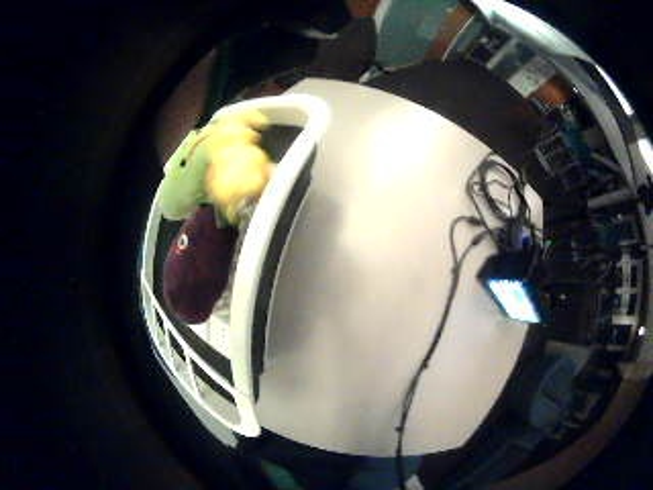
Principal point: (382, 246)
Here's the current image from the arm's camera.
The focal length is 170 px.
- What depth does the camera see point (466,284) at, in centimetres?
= 25.0
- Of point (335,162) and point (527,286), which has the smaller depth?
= point (527,286)
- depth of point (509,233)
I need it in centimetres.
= 25.9
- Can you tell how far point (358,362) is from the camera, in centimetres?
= 20.9
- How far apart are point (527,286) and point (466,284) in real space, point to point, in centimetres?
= 10.3
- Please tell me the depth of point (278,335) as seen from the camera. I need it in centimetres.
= 19.5
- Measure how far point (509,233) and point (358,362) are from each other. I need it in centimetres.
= 34.4
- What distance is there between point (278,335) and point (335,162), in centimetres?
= 28.9
